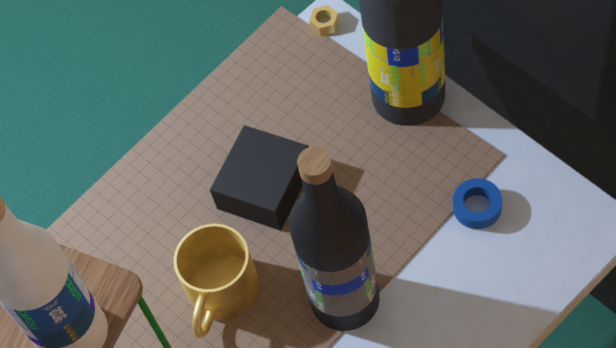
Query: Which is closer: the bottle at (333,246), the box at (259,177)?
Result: the bottle
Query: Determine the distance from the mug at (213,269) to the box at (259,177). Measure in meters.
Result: roughly 0.12 meters
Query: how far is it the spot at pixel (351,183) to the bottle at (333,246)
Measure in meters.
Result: roughly 0.26 meters
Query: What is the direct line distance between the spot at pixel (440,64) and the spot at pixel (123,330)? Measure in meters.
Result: roughly 0.46 meters
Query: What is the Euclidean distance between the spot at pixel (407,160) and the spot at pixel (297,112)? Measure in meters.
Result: roughly 0.15 meters
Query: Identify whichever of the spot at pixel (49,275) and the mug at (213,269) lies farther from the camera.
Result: the mug at (213,269)
